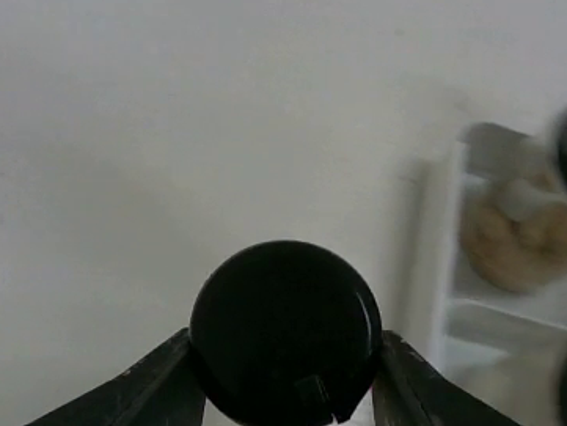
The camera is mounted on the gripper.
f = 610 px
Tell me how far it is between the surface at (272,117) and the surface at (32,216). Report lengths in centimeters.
13.2 cm.

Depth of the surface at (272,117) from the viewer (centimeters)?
33.9 cm.

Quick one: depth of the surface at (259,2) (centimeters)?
37.0 cm.

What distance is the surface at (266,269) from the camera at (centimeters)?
12.8 cm.

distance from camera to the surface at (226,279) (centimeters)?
12.8 cm.

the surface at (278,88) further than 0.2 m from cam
Yes.

